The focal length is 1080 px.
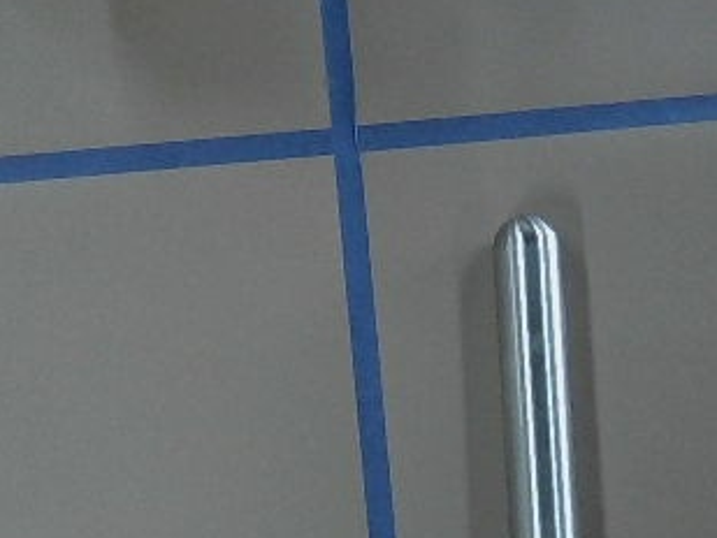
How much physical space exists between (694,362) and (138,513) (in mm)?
213

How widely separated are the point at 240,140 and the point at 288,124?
0.019 metres

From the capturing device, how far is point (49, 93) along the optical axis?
1.328 ft

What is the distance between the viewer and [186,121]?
40.4 cm

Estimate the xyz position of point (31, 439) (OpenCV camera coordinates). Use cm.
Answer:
(-12.0, 6.2, 39.2)

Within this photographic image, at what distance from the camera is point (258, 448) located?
1.287ft

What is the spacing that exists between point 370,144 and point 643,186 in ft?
0.335

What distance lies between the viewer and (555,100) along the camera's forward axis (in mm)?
406

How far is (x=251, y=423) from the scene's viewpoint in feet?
1.290

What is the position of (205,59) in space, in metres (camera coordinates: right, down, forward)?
(-0.056, -0.076, 0.406)

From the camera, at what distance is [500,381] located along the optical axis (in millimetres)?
395

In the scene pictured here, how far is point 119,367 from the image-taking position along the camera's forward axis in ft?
1.296

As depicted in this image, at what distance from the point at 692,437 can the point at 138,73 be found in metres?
0.244

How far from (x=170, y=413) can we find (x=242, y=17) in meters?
0.148

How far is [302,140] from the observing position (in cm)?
40.4

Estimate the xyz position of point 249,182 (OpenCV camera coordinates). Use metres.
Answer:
(-0.040, -0.032, 0.402)

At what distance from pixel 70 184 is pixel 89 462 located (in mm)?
102

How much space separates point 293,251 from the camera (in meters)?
0.400
